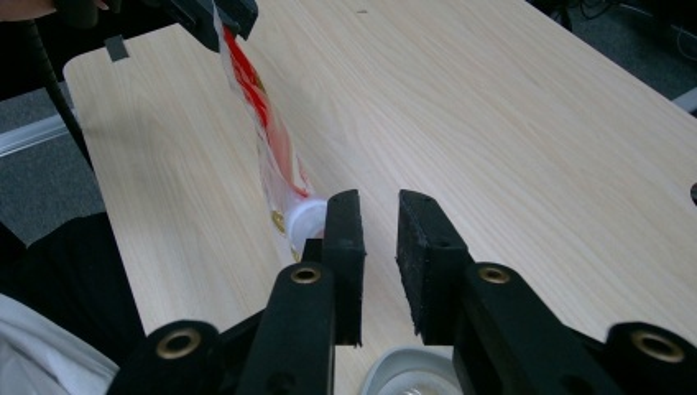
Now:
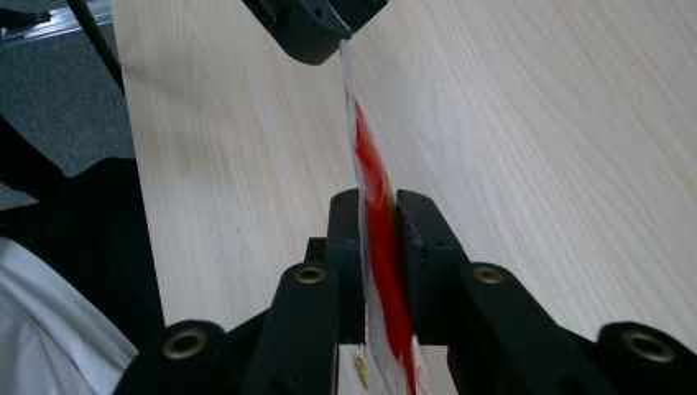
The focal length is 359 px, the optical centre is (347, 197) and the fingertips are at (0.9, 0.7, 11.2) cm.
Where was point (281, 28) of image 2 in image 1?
[200, 29]
